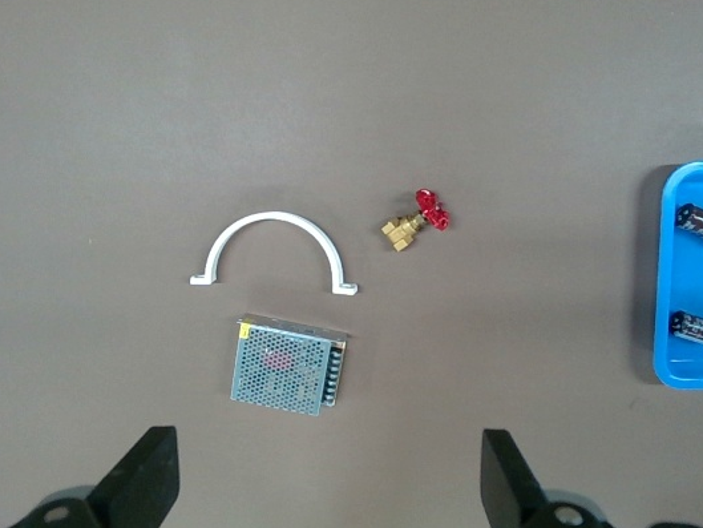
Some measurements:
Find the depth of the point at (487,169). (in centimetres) Somewhere near 59 centimetres.
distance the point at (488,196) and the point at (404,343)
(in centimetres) roughly 20 centimetres
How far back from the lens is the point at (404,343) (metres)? Depth: 0.64 metres.
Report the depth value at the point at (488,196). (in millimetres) About 599 millimetres.
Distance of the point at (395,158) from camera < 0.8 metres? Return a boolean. true
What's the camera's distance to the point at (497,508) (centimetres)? Depth: 13 centimetres.
